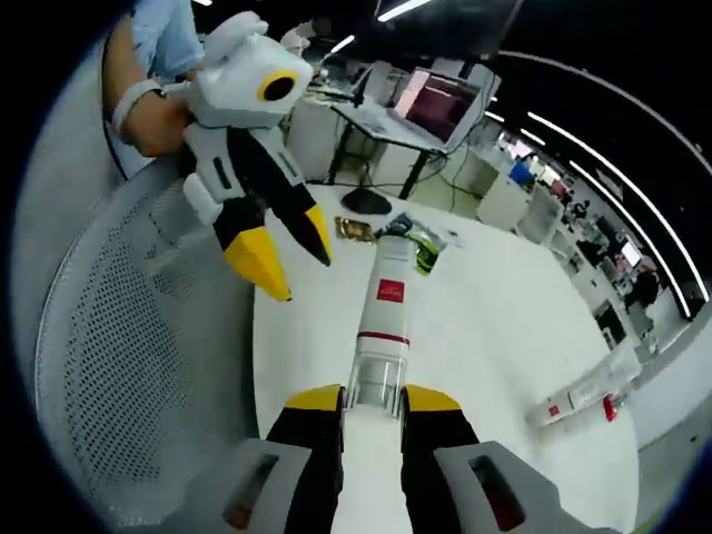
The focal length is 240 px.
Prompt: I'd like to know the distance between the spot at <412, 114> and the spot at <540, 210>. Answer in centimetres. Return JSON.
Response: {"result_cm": 150.7}

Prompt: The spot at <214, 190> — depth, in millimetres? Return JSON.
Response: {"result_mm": 104}

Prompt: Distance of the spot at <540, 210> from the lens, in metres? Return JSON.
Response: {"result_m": 1.501}

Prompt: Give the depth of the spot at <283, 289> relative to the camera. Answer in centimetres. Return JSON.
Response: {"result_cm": 13.2}

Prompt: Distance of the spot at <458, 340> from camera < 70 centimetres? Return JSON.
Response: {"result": true}

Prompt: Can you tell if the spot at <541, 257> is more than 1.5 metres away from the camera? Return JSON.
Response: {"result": false}

